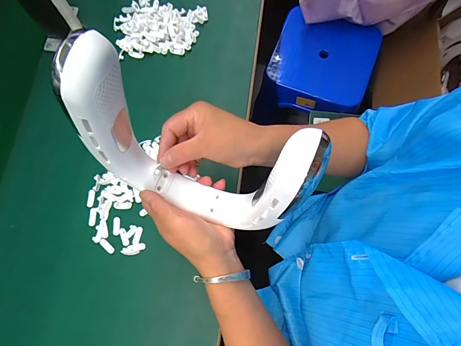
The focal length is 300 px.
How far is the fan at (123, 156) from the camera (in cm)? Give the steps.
Edges: (52, 68), (317, 183)
True size ≈ 25.9 cm
Size in pixels = √((317 − 52)² + (183 − 68)²) = 289 px
Distance = focal length × true size / size in pixels = 300 × 25.9 / 289 = 26.9 cm
